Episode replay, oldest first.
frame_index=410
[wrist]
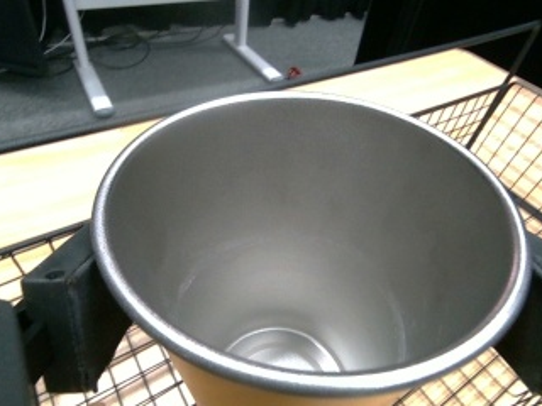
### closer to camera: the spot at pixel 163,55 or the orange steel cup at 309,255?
orange steel cup at 309,255

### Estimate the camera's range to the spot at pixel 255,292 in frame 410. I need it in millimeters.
126

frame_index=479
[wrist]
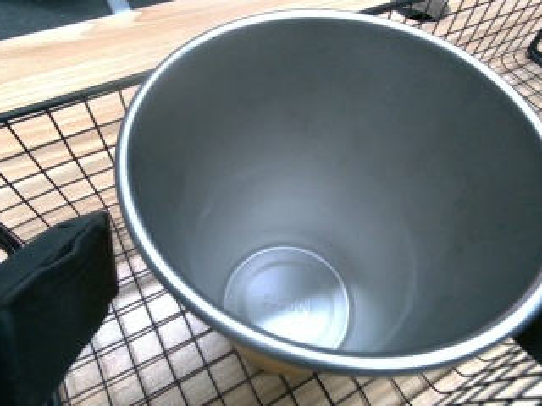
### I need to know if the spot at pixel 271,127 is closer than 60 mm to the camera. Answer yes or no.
no

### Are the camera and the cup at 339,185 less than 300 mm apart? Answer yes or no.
yes

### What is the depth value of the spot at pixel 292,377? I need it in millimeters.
152

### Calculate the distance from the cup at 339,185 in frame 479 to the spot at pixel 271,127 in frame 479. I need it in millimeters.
35

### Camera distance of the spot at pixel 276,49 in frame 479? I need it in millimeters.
98

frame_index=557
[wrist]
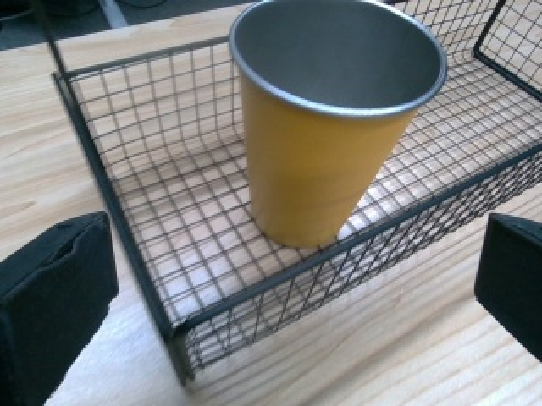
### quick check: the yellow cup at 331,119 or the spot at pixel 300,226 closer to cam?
yellow cup at 331,119

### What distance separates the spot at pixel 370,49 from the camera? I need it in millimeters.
179

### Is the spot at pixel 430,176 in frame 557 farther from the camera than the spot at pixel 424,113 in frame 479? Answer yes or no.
yes

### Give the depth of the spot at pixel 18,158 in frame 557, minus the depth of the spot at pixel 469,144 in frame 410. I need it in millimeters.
-98

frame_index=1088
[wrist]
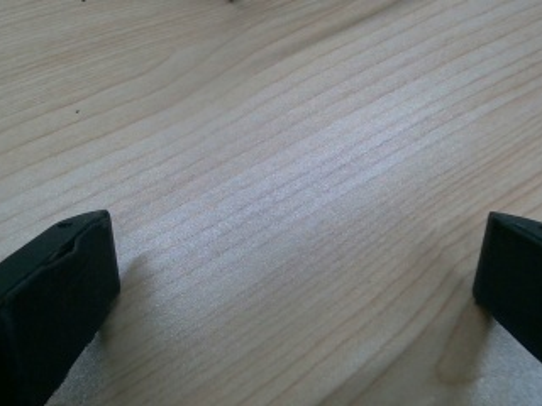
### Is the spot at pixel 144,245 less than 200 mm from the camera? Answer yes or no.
yes

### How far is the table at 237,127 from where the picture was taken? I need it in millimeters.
120

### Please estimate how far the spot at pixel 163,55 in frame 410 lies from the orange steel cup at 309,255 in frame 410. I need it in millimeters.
1805

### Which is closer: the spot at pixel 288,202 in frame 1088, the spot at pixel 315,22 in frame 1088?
spot at pixel 288,202 in frame 1088

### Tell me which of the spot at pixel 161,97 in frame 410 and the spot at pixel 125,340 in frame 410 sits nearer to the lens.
spot at pixel 125,340 in frame 410

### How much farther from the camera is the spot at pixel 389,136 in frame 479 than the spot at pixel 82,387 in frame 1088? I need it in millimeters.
26

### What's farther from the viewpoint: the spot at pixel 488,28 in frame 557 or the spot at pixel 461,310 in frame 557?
spot at pixel 488,28 in frame 557

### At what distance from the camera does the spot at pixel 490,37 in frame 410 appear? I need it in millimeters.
233

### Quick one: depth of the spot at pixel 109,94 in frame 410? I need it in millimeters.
1431

